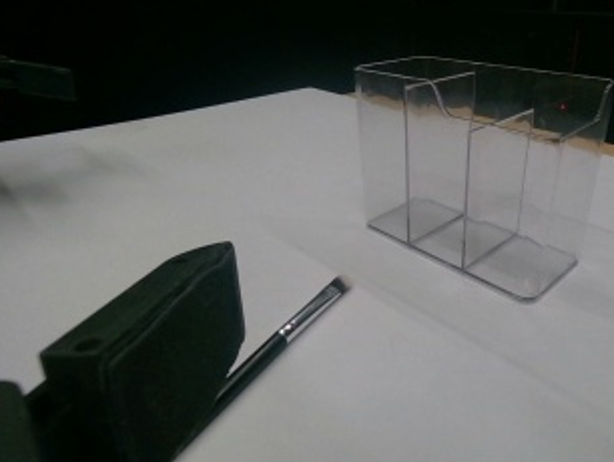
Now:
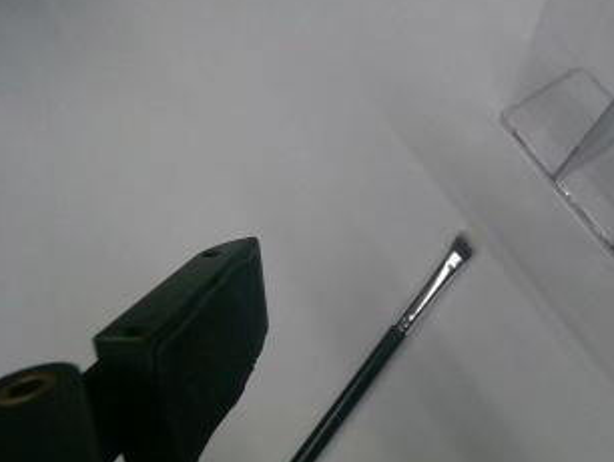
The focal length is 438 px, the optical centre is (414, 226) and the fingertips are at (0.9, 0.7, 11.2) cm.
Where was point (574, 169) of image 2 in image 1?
[425, 238]
